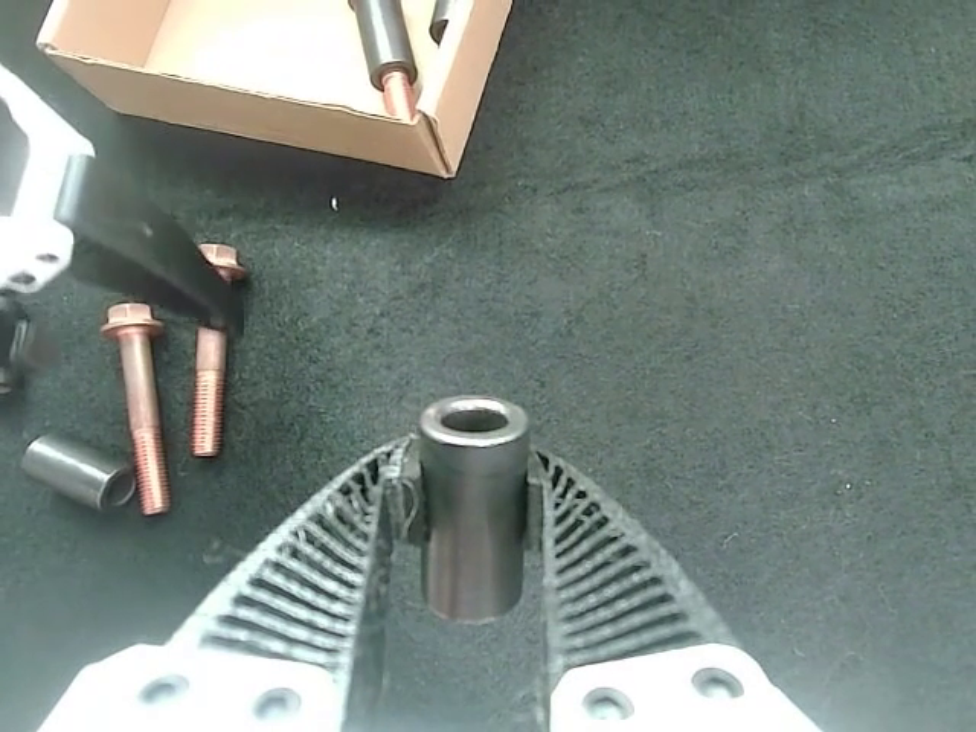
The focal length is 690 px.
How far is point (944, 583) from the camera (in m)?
0.199
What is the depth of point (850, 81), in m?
0.245
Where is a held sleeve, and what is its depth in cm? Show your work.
Position in the image: (473, 536)
Endpoints: (426, 508), (526, 508)
Size in pixels = 526 - 426 = 100 px
Real size ≈ 1.8 cm
Depth = focal length · real size / size in pixels = 690 · 1.8 / 100 = 12.4 cm
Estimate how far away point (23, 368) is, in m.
0.272
